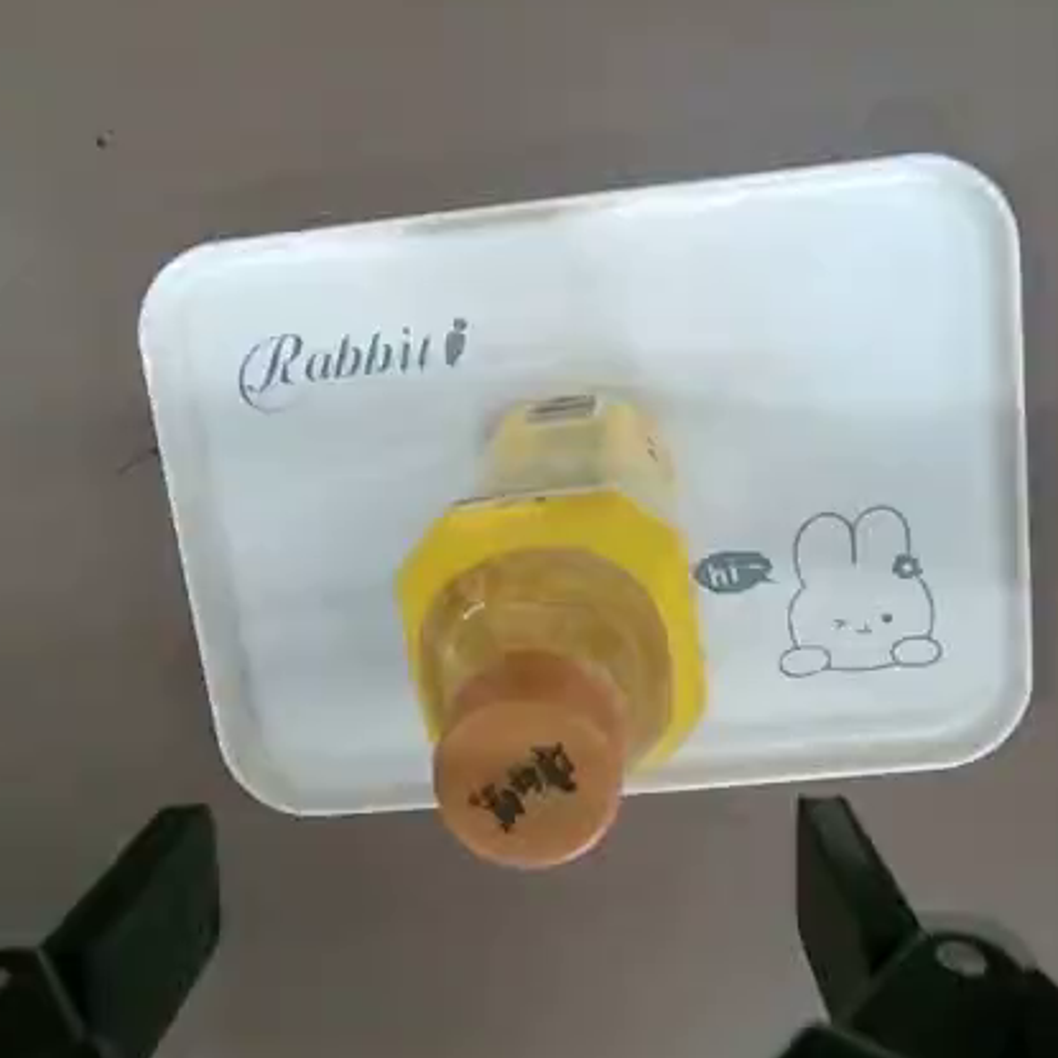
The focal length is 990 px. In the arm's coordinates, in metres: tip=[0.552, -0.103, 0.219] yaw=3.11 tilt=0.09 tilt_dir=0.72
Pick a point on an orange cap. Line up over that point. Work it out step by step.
Orange cap: at (529, 791)
Spot straight below the gripper: (515, 806)
Error right in the image: about 0.003 m
Error up in the image: about 0.005 m
Image right, in the arm's axes = (cos(yaw), sin(yaw)) = (cos(3.11), sin(3.11)) = (-1.000, 0.032)
Image up, in the arm's axes = (-sin(yaw), cos(yaw)) = (-0.032, -1.000)
Move = error right * image right + error up * image up = 0.003 * (-1.000, 0.032) + 0.005 * (-0.032, -1.000) = (-0.003, -0.005) m
New position = tip + move = (0.552, -0.103) + (-0.003, -0.005) = (0.549, -0.108) m
Length of the move = sqrt((-0.003)^2 + (-0.005)^2) = 0.006 m
Already lined up (within 0.02 m)? 0.006 < 0.02, so yes
